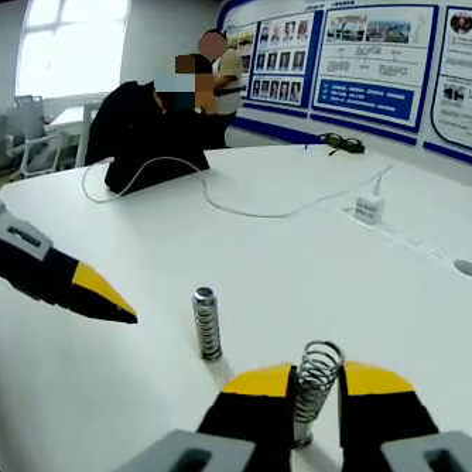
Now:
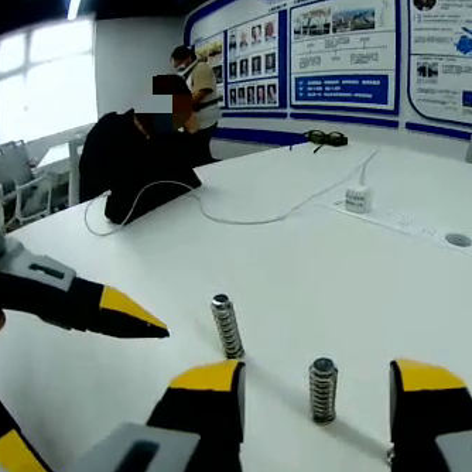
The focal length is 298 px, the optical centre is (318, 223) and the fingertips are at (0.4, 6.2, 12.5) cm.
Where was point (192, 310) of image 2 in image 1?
[173, 299]
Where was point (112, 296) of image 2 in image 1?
[86, 273]
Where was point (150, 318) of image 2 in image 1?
[121, 302]
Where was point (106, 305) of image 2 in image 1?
[78, 282]
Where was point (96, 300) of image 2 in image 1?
[69, 275]
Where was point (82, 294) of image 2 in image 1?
[56, 266]
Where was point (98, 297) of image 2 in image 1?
[71, 272]
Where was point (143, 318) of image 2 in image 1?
[113, 301]
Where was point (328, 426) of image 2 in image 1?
[303, 450]
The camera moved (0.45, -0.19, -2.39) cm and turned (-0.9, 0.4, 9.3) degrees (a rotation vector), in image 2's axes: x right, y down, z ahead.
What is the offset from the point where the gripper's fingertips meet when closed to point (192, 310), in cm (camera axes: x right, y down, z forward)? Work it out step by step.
Same point in image 1: (173, 299)
Lens distortion: too large to triangulate
Depth ≈ 26.1 cm
Right of the camera ≈ -12.2 cm
Down from the camera ≈ 8.4 cm
Offset = (right, down, depth) - fingertips = (-12.2, 8.4, 26.1) - (0.4, 6.2, 12.5) = (-12.6, 2.2, 13.6) cm
Between the fingers? no
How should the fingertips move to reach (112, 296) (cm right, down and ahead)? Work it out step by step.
Same point in image 1: (86, 273)
Lens distortion: too large to triangulate
Depth ≈ 14.5 cm
Right of the camera ≈ -12.5 cm
Down from the camera ≈ 4.4 cm
Offset = (right, down, depth) - fingertips = (-12.5, 4.4, 14.5) - (0.4, 6.2, 12.5) = (-12.9, -1.8, 2.0) cm
Between the fingers? no
